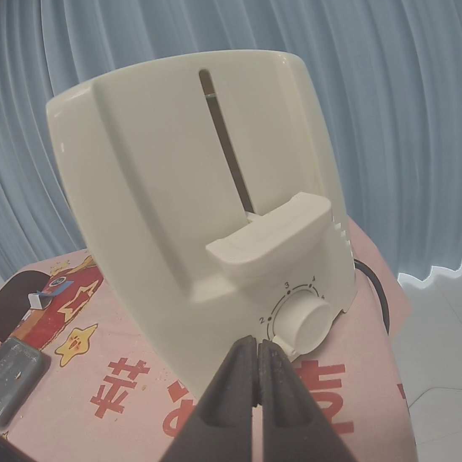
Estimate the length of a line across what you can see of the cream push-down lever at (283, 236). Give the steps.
Actual size ≈ 4.6 cm
Endpoints: (222, 272), (331, 210)
Size in the image = √((331 - 222)² + (272 - 210)²) = 125 px
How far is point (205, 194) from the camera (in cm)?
6.9
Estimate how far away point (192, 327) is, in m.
0.08
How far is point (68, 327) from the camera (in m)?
0.20
